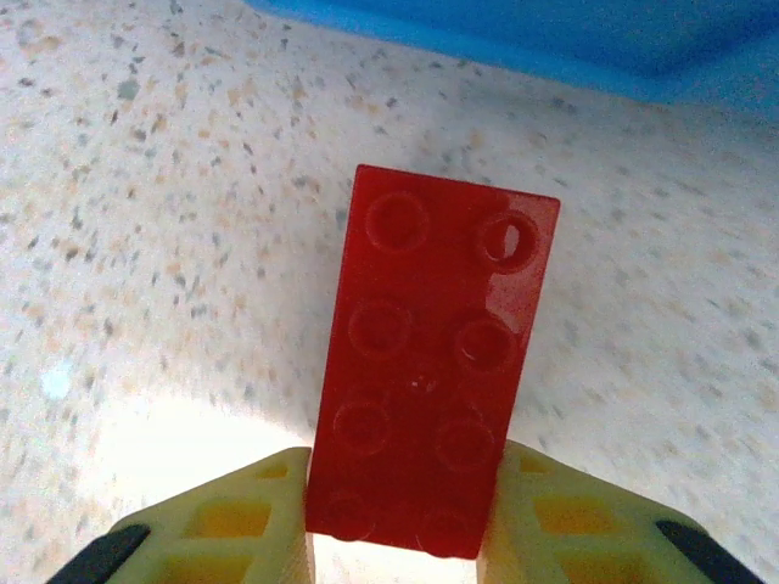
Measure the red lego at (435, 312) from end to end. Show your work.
True size ≈ 6.0 cm
Edges: (395, 545), (459, 182)
Apparent size = √((459 - 395)² + (545 - 182)²) = 369 px
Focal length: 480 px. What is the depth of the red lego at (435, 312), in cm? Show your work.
Distance = focal length × true size / apparent size = 480 × 6.0 / 369 = 7.8 cm
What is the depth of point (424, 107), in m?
0.104
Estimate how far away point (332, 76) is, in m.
0.103
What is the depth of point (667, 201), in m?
0.107
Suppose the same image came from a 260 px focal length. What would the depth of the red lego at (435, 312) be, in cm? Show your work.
Distance = focal length × true size / apparent size = 260 × 6.0 / 369 = 4.2 cm
